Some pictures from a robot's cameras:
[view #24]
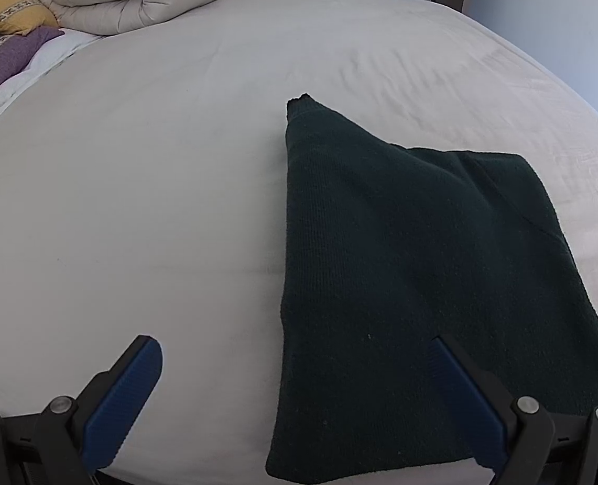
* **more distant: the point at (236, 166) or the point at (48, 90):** point at (48, 90)
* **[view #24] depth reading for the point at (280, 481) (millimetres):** 148
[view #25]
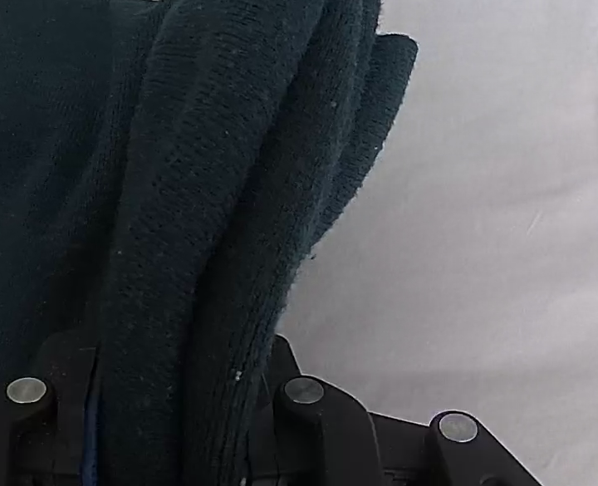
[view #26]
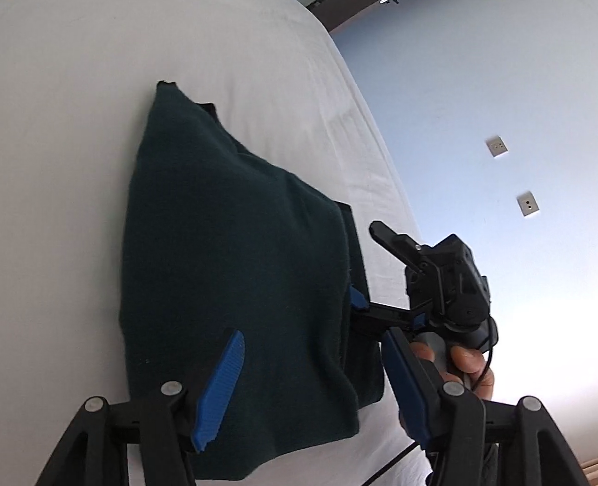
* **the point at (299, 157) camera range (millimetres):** 382
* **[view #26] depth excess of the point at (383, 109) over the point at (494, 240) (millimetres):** 349
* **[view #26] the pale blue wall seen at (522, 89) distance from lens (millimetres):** 1011
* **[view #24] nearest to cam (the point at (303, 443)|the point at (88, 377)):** point at (303, 443)
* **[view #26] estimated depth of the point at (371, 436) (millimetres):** 282
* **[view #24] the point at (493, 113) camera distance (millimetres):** 401
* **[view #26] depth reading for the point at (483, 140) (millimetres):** 1175
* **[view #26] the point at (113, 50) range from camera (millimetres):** 200
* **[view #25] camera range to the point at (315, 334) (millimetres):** 273
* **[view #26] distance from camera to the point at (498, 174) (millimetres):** 1136
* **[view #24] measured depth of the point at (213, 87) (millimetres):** 424
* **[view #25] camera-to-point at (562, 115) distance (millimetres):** 284
